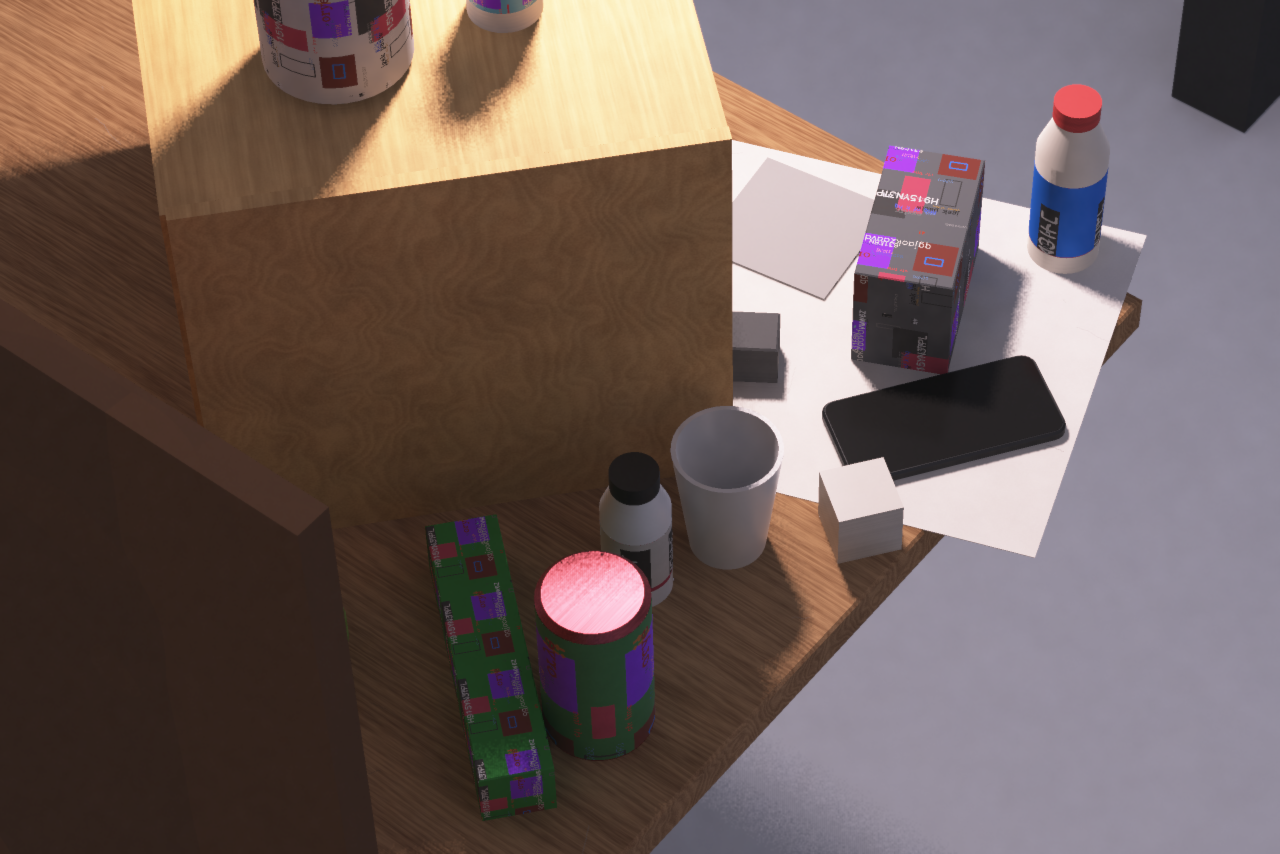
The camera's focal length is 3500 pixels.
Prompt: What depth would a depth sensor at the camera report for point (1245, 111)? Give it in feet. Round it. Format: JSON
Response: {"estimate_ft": 12}

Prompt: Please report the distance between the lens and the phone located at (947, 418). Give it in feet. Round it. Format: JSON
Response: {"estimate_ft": 7}

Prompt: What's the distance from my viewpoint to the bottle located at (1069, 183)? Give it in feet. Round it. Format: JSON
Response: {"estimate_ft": 7}

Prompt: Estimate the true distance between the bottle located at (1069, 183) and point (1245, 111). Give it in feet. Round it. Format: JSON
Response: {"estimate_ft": 5}

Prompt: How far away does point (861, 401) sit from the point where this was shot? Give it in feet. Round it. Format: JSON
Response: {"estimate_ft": 7}

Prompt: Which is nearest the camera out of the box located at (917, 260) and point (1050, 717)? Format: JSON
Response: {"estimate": "box located at (917, 260)"}

